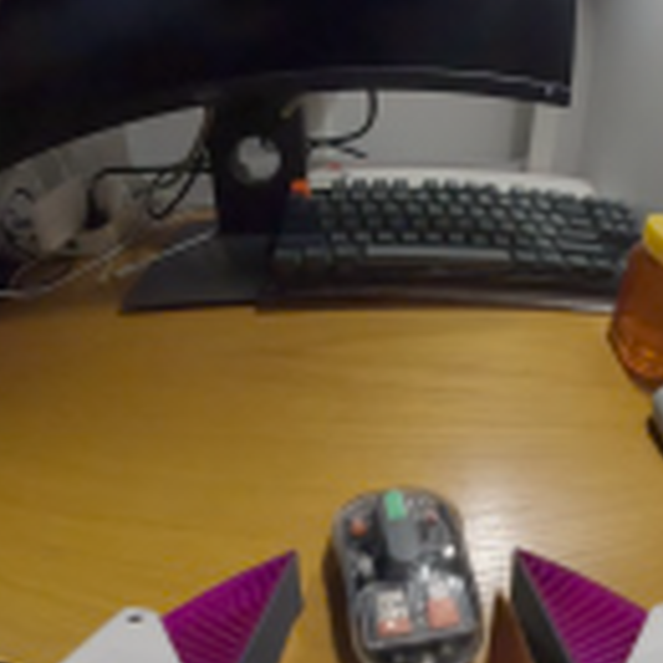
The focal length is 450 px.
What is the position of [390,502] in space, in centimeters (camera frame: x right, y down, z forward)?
(2.6, 7.8, 19.4)

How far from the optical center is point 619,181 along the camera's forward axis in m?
0.414

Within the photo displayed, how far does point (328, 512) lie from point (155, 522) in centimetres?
10.3

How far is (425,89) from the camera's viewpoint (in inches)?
11.72

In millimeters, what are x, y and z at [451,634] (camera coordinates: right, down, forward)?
(44, 122, 145)

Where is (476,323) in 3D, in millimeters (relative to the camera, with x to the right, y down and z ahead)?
(117, -8, 350)

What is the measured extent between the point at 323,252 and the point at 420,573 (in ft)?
0.841

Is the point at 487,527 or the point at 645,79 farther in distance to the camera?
the point at 645,79

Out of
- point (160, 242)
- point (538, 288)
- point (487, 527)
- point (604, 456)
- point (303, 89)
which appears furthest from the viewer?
point (160, 242)

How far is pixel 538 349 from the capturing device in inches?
12.61

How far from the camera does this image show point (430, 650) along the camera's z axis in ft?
0.473

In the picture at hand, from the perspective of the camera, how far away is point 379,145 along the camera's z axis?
0.566 metres

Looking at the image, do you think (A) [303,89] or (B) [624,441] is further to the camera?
(A) [303,89]

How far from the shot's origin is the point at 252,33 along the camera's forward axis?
28.1cm

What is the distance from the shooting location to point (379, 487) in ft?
0.776

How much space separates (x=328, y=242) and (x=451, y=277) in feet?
0.342

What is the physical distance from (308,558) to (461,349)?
0.194m

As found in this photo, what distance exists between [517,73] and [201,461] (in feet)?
1.157

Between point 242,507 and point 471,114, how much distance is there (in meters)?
0.548

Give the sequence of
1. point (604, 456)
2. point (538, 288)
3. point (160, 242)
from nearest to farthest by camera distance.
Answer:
point (604, 456) < point (538, 288) < point (160, 242)

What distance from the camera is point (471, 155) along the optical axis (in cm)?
56.1

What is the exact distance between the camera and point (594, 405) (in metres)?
0.268

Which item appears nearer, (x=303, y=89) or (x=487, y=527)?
(x=487, y=527)
